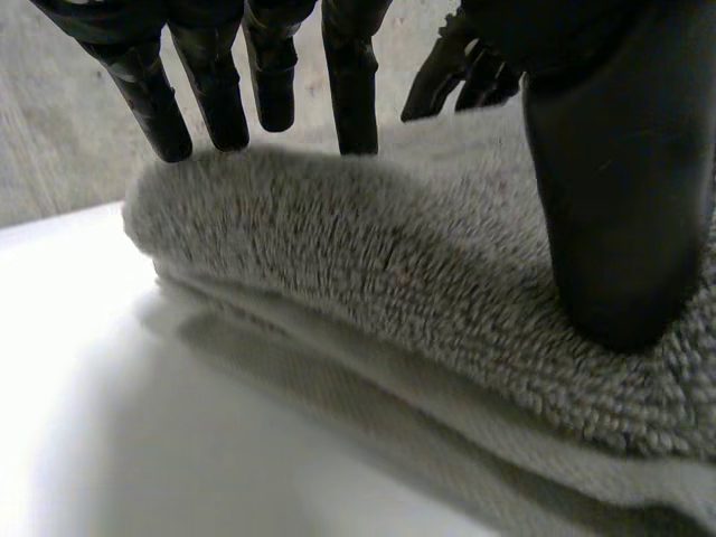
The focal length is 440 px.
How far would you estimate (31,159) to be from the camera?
0.500 meters

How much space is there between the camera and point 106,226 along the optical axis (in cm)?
45.1

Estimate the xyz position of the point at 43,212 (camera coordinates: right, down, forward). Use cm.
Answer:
(-37.5, -7.2, 51.7)

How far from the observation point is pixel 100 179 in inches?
21.64

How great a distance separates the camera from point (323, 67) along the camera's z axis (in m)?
0.729

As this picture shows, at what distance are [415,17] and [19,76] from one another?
66.7cm

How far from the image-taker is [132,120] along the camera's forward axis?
0.561 meters

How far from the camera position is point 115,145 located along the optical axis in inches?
21.79

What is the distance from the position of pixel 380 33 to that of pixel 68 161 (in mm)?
560

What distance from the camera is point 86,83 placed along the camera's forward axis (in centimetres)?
52.0

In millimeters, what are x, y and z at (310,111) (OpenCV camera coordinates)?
(-81, -269, 732)

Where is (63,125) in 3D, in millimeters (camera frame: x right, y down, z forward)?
(-349, -173, 513)

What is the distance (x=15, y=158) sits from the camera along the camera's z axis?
19.30 inches

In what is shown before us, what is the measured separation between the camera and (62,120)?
0.511m
